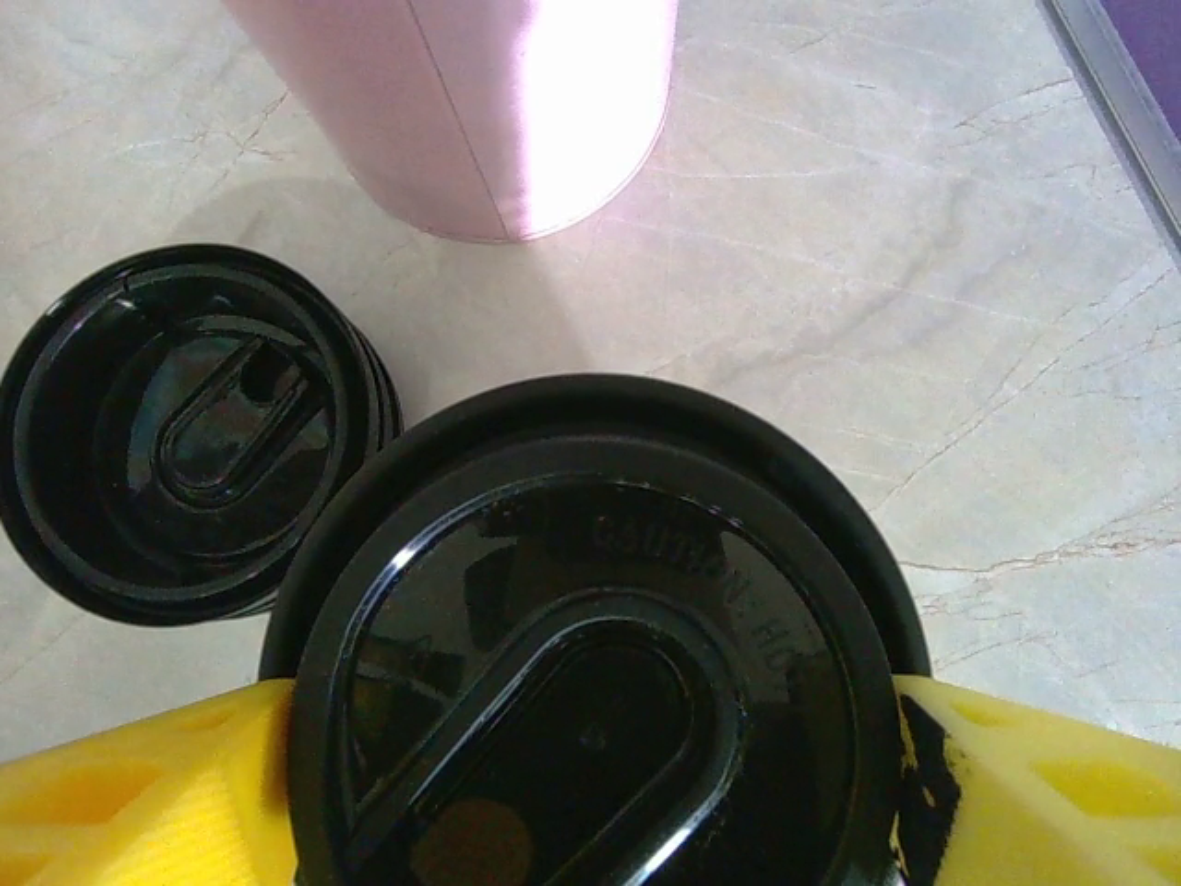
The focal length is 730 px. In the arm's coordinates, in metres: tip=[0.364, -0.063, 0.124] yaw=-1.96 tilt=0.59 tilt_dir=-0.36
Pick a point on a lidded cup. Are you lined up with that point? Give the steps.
Lidded cup: at (591, 628)
Going straight down, the gripper lands at: (593, 719)
Offset right in the picture ≈ 0.000 m
Offset up in the picture ≈ 0.013 m
Picture right, in the arm's axes = (cos(yaw), sin(yaw)) = (cos(-1.96), sin(-1.96)) = (-0.379, -0.925)
Picture up, in the arm's axes = (-sin(yaw), cos(yaw)) = (0.925, -0.379)
Move = offset right × picture right + offset up × picture up = 0.000 × (-0.379, -0.925) + 0.013 × (0.925, -0.379) = (0.012, -0.005) m
Goal = tip + move = (0.364, -0.063) + (0.012, -0.005) = (0.376, -0.068) m
Distance to move = √(0.012² + (-0.005)²) = 0.013 m
Lined up (within 0.02 m)? 0.013 < 0.02, so yes
